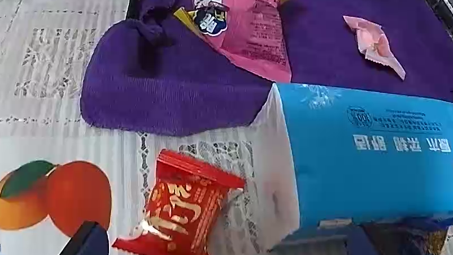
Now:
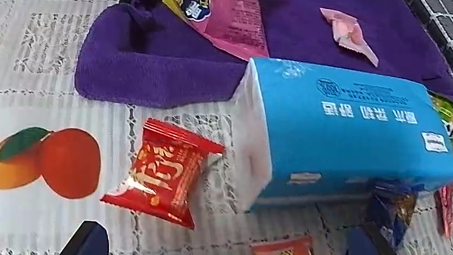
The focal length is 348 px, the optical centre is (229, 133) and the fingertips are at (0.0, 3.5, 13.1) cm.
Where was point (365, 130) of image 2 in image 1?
[398, 163]
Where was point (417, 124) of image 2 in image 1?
[450, 152]
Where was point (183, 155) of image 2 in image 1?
[201, 194]
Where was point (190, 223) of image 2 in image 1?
out of view
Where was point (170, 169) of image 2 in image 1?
[187, 212]
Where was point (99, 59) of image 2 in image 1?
[105, 84]
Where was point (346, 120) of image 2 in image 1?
[379, 154]
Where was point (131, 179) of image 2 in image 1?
[145, 223]
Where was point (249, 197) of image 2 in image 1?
[272, 236]
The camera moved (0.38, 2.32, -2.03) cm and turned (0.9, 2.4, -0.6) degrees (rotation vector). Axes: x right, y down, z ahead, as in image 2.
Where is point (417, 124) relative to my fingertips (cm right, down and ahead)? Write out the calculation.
In image 1: (450, 152)
Lens distortion: too large to triangulate
Depth ≈ 21.9 cm
Right of the camera ≈ 13.2 cm
Down from the camera ≈ -0.6 cm
From the fingertips = (right, down, depth) - fingertips = (13.2, -0.6, 21.9) - (0.0, 3.5, 13.1) = (13.2, -4.1, 8.8) cm
Between the fingers? no
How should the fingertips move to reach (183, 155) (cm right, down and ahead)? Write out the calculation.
In image 1: (201, 194)
Lens distortion: small
Corrected for the turn = (201, 194) rotated by (-0.9, -2.4, 0.6) degrees = (185, 200)
Shift in y = 200 - 155 = 45 px
Pixels from centre = 200 - 133 = 67 px
Depth = (focal length × move down - pixels from centre × move ahead) / shift = (348 × 2.32 - 67 × (-2.03)) / 45 = (807.36 - (-136.01)) / 45 = 943.37 / 45 = 21.0 cm
Right of the camera = (x - centre x) × depth / focal length = (183 - 229) × 21.0 / 348 = -2.8 cm
Down from the camera = (y - centre y) × depth / focal length = (155 - 133) × 21.0 / 348 = 1.3 cm
From the fingertips = (right, down, depth) - fingertips = (-2.8, 1.3, 21.0) - (0.0, 3.5, 13.1) = (-2.8, -2.2, 7.9) cm
Between the fingers? no
